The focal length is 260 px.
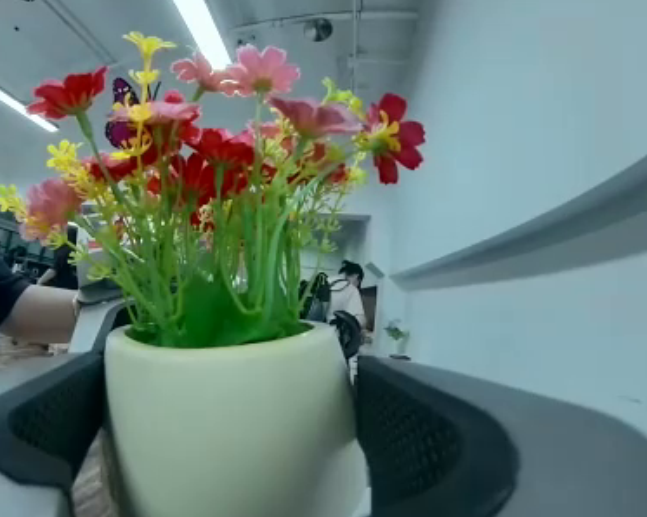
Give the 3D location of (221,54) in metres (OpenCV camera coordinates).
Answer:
(-0.644, -1.508, 1.493)

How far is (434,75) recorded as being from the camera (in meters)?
1.539

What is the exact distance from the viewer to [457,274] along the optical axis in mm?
1752

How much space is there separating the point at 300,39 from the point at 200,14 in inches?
39.48

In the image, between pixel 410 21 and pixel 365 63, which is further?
pixel 365 63

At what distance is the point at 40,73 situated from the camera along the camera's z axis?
1.539 meters

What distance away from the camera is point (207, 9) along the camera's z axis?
3.623ft

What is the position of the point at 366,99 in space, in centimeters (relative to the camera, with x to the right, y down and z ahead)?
(52.8, -158.4, 251.3)

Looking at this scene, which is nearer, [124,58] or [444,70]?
[444,70]

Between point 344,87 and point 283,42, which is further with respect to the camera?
point 344,87

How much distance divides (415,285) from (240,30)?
8.575 ft

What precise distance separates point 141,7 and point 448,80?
2.496m

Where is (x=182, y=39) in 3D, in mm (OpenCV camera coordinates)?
(-1172, -2120, 1746)

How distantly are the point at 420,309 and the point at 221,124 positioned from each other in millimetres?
3278

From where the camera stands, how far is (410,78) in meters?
1.985

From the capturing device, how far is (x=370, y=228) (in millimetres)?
3073

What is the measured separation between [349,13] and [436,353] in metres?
2.427

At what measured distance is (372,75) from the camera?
2164 mm

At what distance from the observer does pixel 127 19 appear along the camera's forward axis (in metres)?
1.356

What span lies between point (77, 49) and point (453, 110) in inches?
141.02

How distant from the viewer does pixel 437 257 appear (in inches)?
67.53
